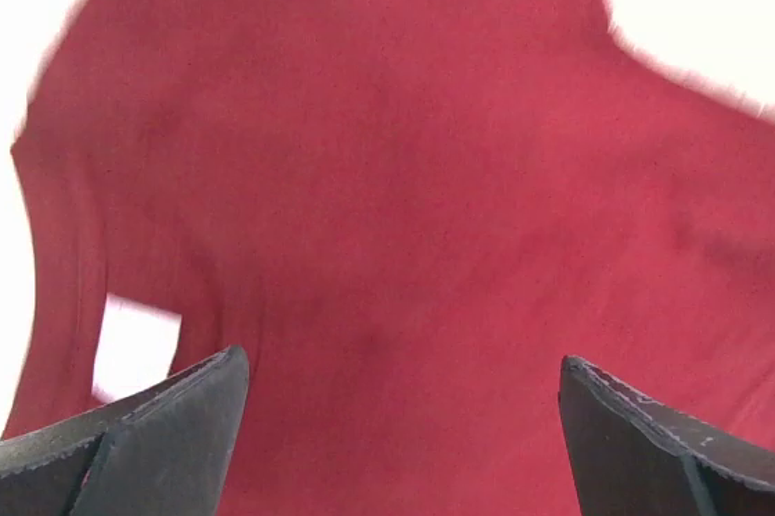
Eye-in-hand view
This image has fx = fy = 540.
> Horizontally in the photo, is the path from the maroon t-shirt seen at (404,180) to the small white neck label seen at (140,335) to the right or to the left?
left
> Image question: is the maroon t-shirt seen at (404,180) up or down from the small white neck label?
up
